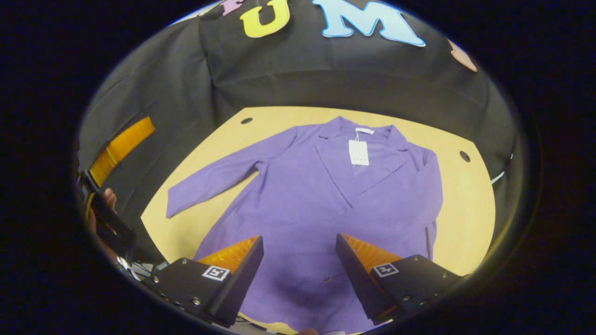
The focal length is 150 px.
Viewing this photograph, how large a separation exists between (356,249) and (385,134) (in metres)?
0.370

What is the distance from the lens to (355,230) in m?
0.191

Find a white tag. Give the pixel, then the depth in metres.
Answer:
[358, 152], 0.325 metres

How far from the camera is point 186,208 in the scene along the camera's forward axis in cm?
27.4

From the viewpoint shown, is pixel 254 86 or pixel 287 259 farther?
pixel 254 86

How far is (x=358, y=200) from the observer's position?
0.775 ft

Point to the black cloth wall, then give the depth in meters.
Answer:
(326, 79), 0.439 meters

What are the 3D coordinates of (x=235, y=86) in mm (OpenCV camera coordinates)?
(-328, -496, 600)

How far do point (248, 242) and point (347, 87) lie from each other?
0.565 meters

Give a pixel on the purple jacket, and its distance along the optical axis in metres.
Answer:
(307, 204), 0.242 metres

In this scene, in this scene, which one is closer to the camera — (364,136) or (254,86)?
(364,136)

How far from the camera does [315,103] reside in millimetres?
549

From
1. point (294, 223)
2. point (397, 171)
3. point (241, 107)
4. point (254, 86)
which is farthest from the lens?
point (241, 107)

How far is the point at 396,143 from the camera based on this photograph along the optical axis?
319mm

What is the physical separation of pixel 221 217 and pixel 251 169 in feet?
0.462

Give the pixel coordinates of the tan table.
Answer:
(465, 196)

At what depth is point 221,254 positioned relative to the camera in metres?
0.090

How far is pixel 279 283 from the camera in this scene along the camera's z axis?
151 millimetres

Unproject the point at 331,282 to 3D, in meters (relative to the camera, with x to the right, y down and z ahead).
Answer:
(0.043, 0.168, 0.143)

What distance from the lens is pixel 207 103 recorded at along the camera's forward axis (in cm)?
69.7

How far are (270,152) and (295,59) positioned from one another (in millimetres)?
427
